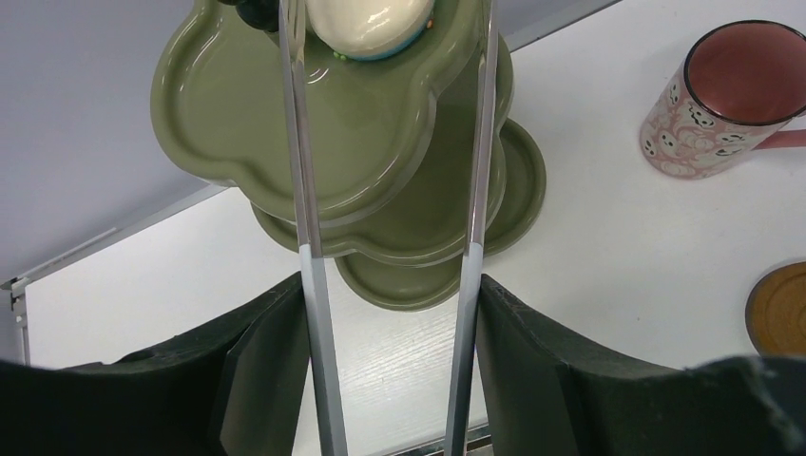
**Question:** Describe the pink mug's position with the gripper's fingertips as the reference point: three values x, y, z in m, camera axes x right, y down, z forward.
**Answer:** [0.274, -0.128, 0.191]

